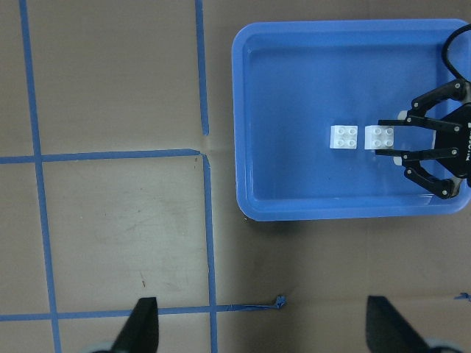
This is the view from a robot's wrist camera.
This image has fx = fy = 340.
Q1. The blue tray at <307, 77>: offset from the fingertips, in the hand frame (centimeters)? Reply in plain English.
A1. Expressed in the hand's own frame, the displacement to the blue tray at <307, 77> is 8.5 cm to the right, 16.2 cm up and 34.4 cm forward.

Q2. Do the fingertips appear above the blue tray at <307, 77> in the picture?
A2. No.

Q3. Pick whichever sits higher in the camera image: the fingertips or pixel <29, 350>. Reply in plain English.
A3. In the camera image, the fingertips appear higher than pixel <29, 350>.

